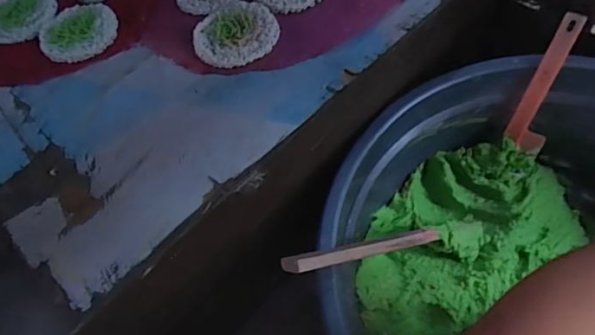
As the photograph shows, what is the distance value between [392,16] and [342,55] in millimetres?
67

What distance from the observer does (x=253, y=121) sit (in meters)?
0.41

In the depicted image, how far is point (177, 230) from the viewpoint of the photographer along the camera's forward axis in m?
0.36

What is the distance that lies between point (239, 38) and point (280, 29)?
0.132 ft

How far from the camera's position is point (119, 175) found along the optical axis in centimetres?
39.9

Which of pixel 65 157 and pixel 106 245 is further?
pixel 65 157

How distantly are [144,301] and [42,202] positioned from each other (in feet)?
0.37

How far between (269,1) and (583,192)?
422 mm

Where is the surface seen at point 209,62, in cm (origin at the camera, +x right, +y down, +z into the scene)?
(-8.1, -9.6, 44.4)

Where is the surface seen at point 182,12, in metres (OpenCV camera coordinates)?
(-0.116, -0.156, 0.487)

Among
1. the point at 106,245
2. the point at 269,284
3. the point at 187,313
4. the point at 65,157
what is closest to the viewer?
the point at 106,245

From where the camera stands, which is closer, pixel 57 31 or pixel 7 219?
pixel 7 219

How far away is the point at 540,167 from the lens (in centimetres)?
54.9

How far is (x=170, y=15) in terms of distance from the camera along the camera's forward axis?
48.5 centimetres

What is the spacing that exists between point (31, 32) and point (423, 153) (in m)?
0.43

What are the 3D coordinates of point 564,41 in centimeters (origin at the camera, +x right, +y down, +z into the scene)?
(25.0, -11.9, 45.5)

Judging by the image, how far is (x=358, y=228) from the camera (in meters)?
0.48

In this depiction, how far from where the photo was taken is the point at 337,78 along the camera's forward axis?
0.42 m

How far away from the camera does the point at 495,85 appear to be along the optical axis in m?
0.50

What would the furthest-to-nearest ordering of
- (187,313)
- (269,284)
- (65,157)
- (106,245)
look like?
(269,284) → (187,313) → (65,157) → (106,245)

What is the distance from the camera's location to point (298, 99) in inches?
16.27

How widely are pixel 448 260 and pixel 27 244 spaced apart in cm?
39.6

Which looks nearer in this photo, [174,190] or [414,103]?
[174,190]
